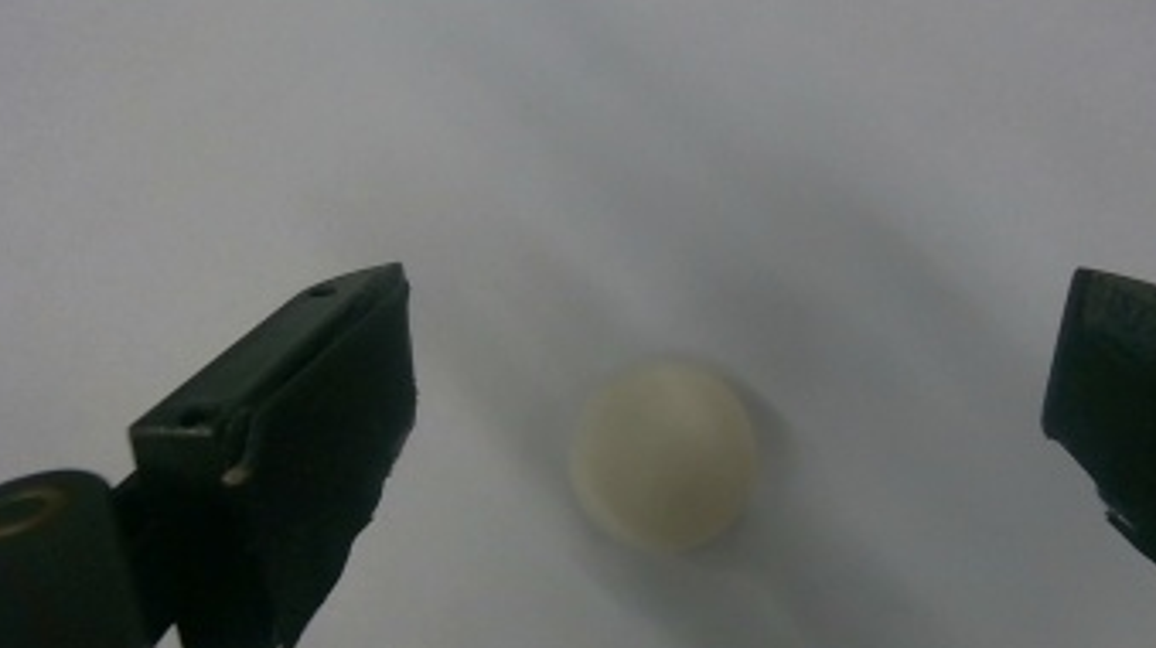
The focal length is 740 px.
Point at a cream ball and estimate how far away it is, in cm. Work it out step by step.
Location: (666, 455)
Edges: (663, 359), (663, 550)
Apparent span = 550 - 359 = 191 px
True span ~ 4.5 cm
Depth = focal length * true span / apparent span = 740 * 4.5 / 191 = 17.4 cm
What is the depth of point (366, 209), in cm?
19.7
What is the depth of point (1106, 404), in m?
0.080
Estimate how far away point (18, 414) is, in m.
0.175
